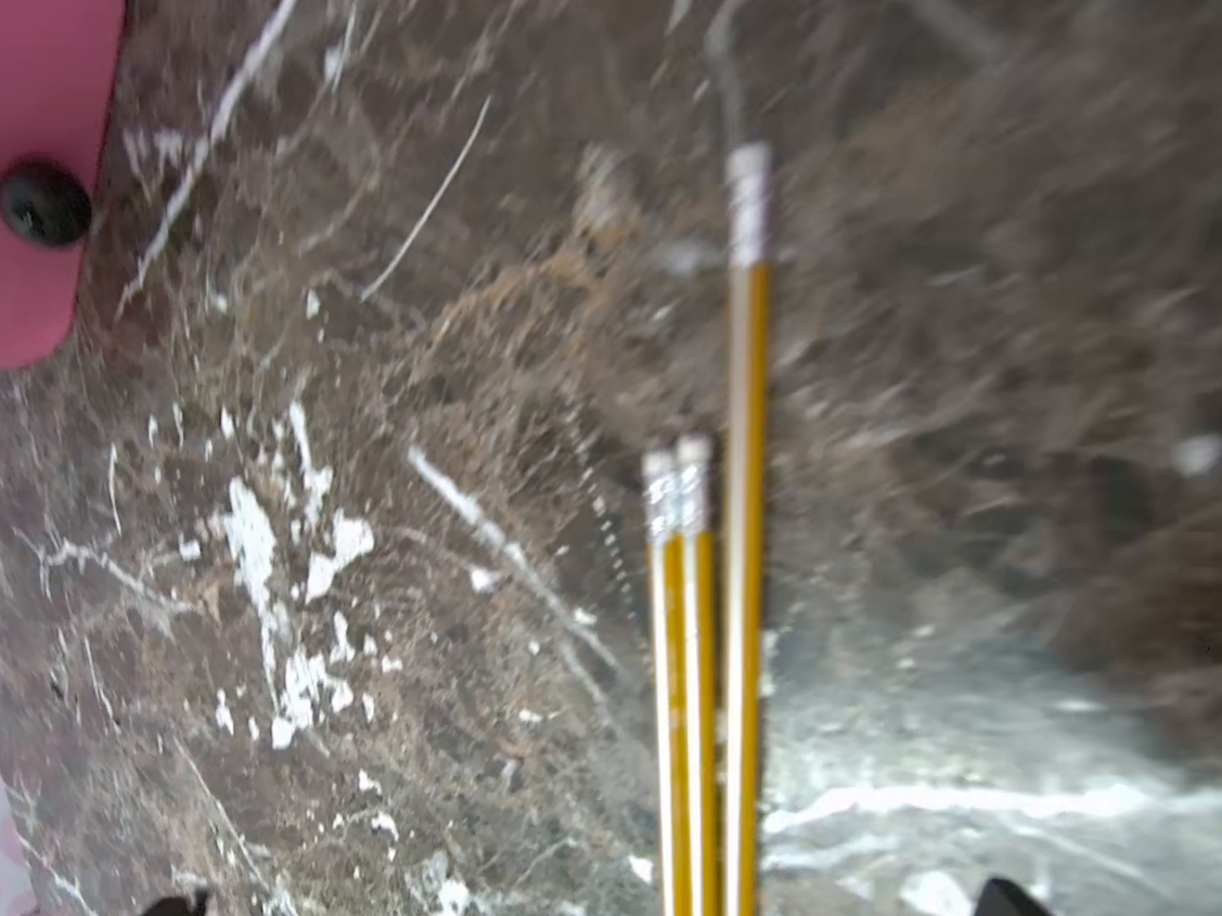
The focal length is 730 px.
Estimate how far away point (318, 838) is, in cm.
29.8
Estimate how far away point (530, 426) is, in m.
0.19
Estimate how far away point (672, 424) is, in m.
0.16
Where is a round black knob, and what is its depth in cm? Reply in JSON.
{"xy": [43, 204], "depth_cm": 27.3}
